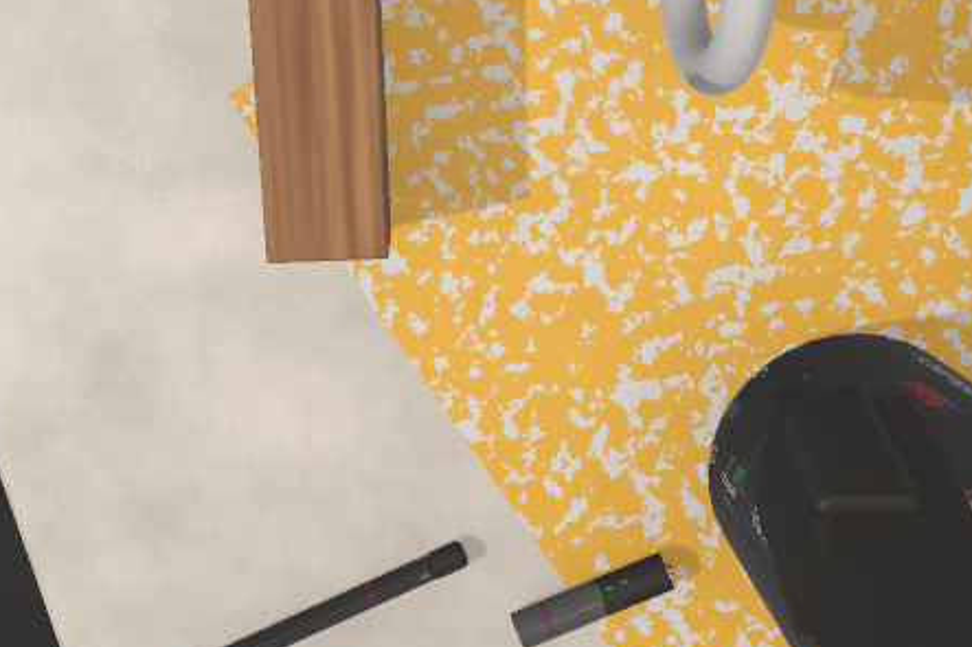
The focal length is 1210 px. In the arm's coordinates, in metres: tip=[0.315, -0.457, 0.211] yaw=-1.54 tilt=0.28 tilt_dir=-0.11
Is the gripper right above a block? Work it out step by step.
Block: at (319, 69)
Going straight down, the gripper lands at: (395, 209)
Offset right in the image ≈ -0.016 m
Offset up in the image ≈ 0.037 m
Image right, in the arm's axes = (cos(yaw), sin(yaw)) = (cos(-1.54), sin(-1.54)) = (0.031, -1.000)
Image up, in the arm's axes = (-sin(yaw), cos(yaw)) = (1.000, 0.031)
Move = offset right × image right + offset up × image up = -0.016 × (0.031, -1.000) + 0.037 × (1.000, 0.031) = (0.037, 0.017) m
Goal = tip + move = (0.315, -0.457) + (0.037, 0.017) = (0.352, -0.440) m
Length of the move = √(0.037² + 0.017²) = 0.041 m
Lined up (within 0.02 m)? 0.041 ≥ 0.02, so no
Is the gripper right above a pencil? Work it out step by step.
Pencil: at (317, 619)
Going straight down, the gripper lands at: (395, 209)
Offset right in the image ≈ -0.023 m
Offset up in the image ≈ -0.111 m
Image right, in the arm's axes = (cos(yaw), sin(yaw)) = (cos(-1.54), sin(-1.54)) = (0.031, -1.000)
Image up, in the arm's axes = (-sin(yaw), cos(yaw)) = (1.000, 0.031)
Move = offset right × image right + offset up × image up = -0.023 × (0.031, -1.000) + (-0.111) × (1.000, 0.031) = (-0.112, 0.020) m
Goal = tip + move = (0.315, -0.457) + (-0.112, 0.020) = (0.203, -0.437) m
Length of the move = √((-0.112)² + 0.020²) = 0.114 m
Lined up (within 0.02 m)? 0.114 ≥ 0.02, so no
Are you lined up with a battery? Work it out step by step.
Battery: at (593, 602)
Going straight down, the gripper lands at: (395, 209)
Offset right in the image ≈ 0.051 m
Offset up in the image ≈ -0.106 m
Image right, in the arm's axes = (cos(yaw), sin(yaw)) = (cos(-1.54), sin(-1.54)) = (0.031, -1.000)
Image up, in the arm's axes = (-sin(yaw), cos(yaw)) = (1.000, 0.031)
Move = offset right × image right + offset up × image up = 0.051 × (0.031, -1.000) + (-0.106) × (1.000, 0.031) = (-0.104, -0.054) m
Goal = tip + move = (0.315, -0.457) + (-0.104, -0.054) = (0.211, -0.511) m
Length of the move = √((-0.104)² + (-0.054)²) = 0.117 m
Lined up (within 0.02 m)? 0.117 ≥ 0.02, so no
